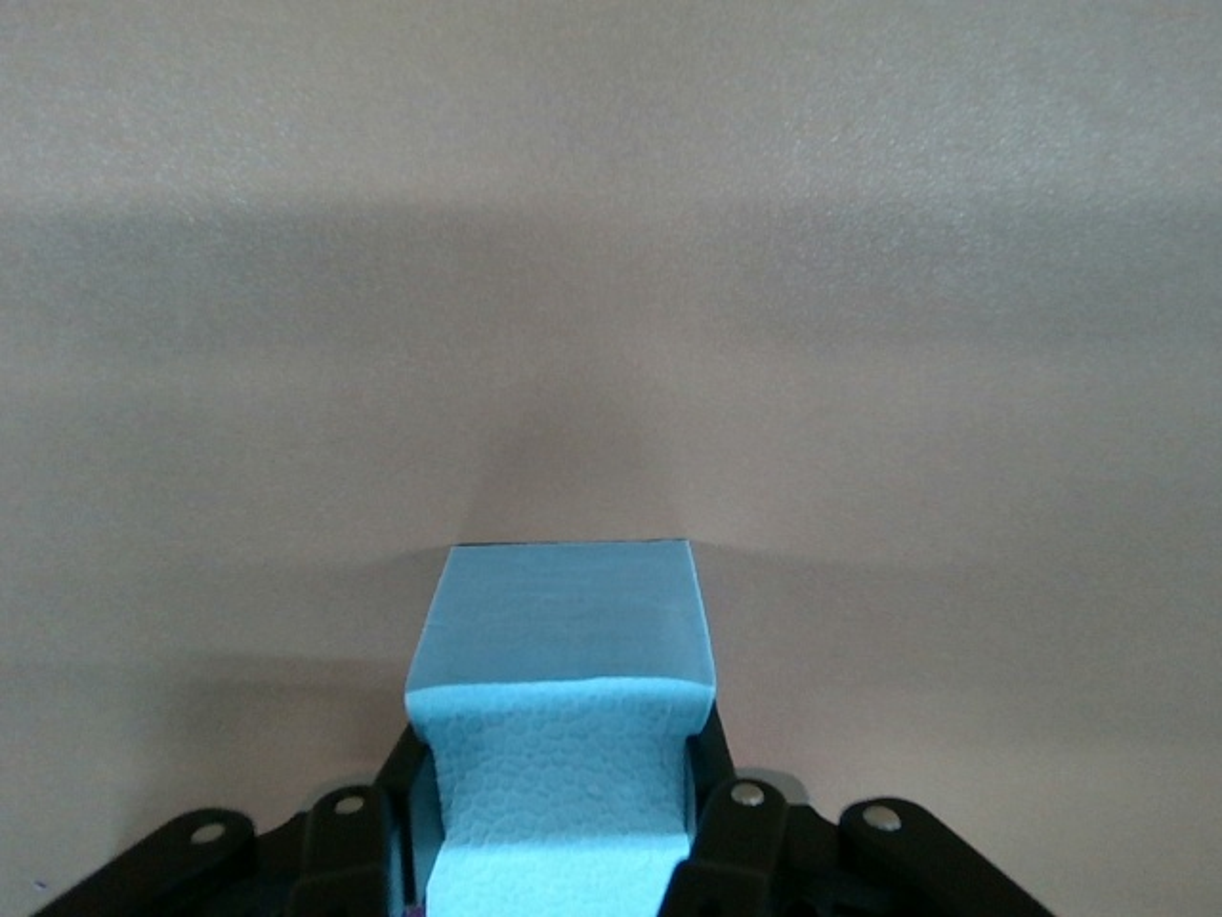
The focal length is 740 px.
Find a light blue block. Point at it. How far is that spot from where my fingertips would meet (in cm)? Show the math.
Where the fingertips would meet: pixel (567, 730), depth ≈ 16.4 cm
Light blue block: pixel (562, 677), depth ≈ 12.8 cm
Ahead = object depth − fingertip depth = 12.8 − 16.4 = -3.6 cm
Right of the fingertips ≈ 0.2 cm
Down from the fingertips ≈ -2.2 cm
Distance = √(ahead² + right² + down²) = √((-3.6)² + 0.2² + (-2.2)²) = 4.2 cm
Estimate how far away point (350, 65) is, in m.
0.15
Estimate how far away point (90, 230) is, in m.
0.17
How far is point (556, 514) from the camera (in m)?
0.19
